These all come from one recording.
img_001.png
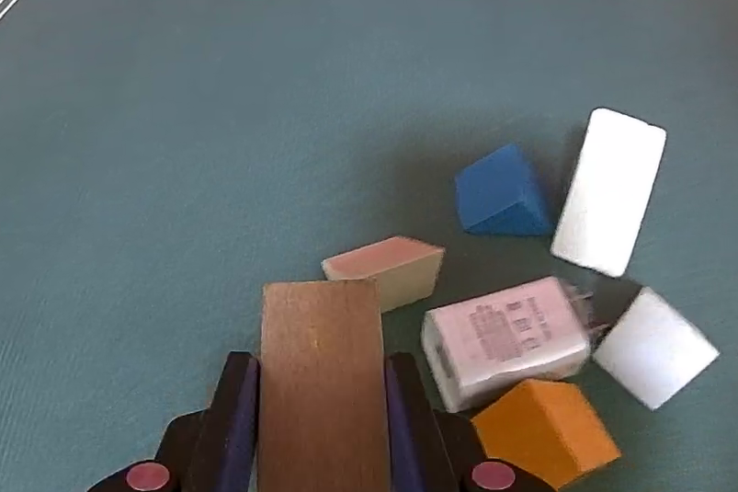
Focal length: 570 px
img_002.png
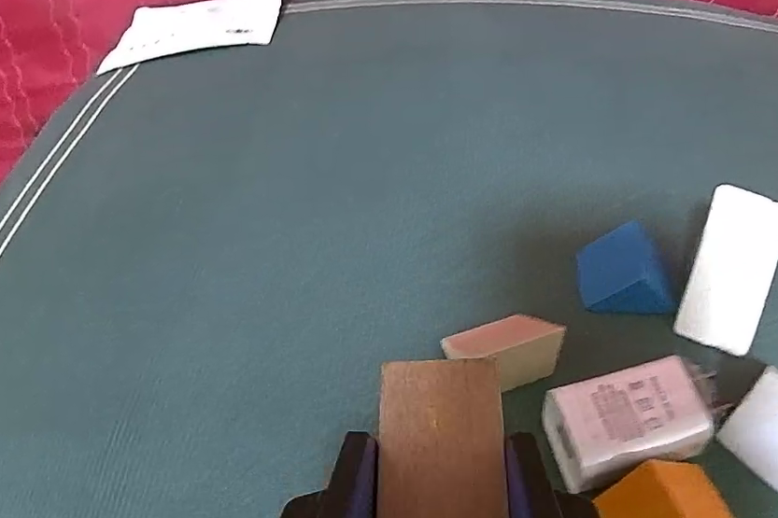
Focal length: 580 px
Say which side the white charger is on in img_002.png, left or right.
right
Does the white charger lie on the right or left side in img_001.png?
right
